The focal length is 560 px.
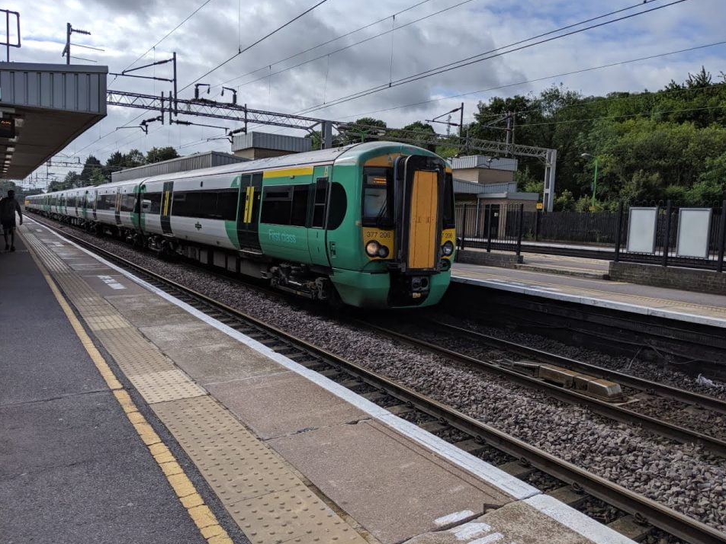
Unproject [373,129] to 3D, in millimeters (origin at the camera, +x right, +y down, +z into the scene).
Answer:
(517, -7166, 28290)

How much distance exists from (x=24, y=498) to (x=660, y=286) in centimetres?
1359

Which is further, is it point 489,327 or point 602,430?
point 489,327

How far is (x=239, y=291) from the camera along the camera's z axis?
12691mm

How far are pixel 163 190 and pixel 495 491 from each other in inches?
635

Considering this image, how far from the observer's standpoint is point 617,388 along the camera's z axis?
21.6 feet

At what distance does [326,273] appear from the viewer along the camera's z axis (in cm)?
943

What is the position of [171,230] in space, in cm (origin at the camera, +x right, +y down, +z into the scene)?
(-578, -125, 1692)

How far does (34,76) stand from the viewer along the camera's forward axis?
11.2 meters

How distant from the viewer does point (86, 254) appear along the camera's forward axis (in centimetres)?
1923

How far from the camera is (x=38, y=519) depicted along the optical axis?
10.5 ft

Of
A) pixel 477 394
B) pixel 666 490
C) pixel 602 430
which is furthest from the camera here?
pixel 477 394

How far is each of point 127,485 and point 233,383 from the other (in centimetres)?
218

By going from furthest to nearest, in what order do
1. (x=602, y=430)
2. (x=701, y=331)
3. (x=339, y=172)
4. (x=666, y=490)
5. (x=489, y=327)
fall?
(x=489, y=327)
(x=339, y=172)
(x=701, y=331)
(x=602, y=430)
(x=666, y=490)

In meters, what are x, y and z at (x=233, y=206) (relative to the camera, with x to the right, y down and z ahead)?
(-2.86, -1.44, 12.41)

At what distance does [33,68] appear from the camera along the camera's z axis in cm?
1104

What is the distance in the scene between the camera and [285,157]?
1109 cm

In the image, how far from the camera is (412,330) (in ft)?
32.5

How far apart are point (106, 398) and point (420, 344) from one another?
15.0 ft

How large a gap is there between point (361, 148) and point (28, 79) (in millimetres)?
7289

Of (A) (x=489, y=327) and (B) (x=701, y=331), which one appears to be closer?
(B) (x=701, y=331)

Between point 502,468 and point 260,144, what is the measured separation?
31837 millimetres

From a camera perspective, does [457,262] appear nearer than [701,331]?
No
